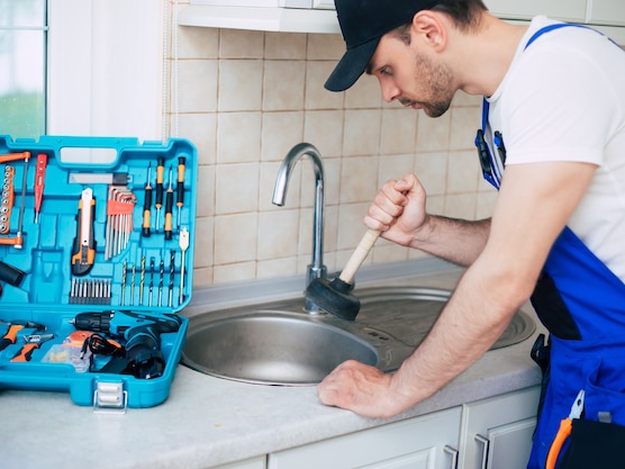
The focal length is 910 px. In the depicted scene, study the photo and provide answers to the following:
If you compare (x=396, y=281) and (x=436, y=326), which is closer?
(x=436, y=326)

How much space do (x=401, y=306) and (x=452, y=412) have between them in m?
0.52

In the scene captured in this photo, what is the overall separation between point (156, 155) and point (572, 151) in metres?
0.90

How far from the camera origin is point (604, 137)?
1.31 metres

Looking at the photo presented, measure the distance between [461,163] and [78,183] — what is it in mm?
1056

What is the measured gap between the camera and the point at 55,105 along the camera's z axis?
6.50 ft

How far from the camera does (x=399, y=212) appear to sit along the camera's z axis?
1.76 m

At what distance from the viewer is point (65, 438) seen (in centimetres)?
138

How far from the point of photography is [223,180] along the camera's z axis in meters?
2.05

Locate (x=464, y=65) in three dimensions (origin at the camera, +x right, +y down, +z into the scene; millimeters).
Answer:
(244, -270, 1456)

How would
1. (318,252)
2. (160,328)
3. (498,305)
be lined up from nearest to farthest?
1. (498,305)
2. (160,328)
3. (318,252)

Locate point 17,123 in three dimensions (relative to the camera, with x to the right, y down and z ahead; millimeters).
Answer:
(-635, -240, 1972)

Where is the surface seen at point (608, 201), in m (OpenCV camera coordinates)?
(0.46, -0.05, 1.40)

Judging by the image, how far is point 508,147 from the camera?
4.40 feet

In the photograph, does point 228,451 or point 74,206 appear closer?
point 228,451

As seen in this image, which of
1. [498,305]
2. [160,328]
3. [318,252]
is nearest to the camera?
[498,305]

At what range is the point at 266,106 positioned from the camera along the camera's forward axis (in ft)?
6.78

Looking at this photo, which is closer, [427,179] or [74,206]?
[74,206]

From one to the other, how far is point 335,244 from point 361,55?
2.80 feet

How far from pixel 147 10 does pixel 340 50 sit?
467mm

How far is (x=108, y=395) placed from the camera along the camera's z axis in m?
1.47

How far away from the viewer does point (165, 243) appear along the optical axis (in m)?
1.85

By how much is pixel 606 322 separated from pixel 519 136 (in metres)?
0.40
